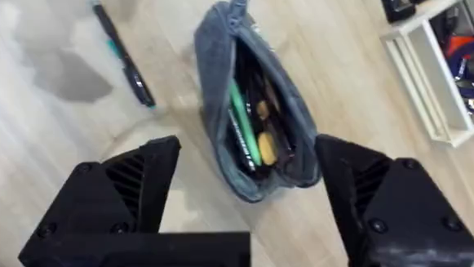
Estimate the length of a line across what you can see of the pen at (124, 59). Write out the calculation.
Real size ~ 13.8 cm
Edges: (92, 1), (150, 107)
Apparent size = sqrt((150 - 92)**2 + (107 - 1)**2) = 121 px
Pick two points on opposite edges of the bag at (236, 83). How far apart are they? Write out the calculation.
Real size ~ 22.3 cm
Edges: (204, 17), (288, 187)
Apparent size = sqrt((288 - 204)**2 + (187 - 17)**2) = 190 px
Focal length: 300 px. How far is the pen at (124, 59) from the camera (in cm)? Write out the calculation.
Depth = focal length * real size / apparent size = 300 * 13.8 / 121 = 34.2 cm
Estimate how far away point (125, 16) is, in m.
0.353
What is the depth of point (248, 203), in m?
0.402
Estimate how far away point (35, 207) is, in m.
0.349
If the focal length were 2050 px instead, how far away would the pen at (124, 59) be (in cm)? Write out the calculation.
Depth = focal length * real size / apparent size = 2050 * 13.8 / 121 = 233.8 cm
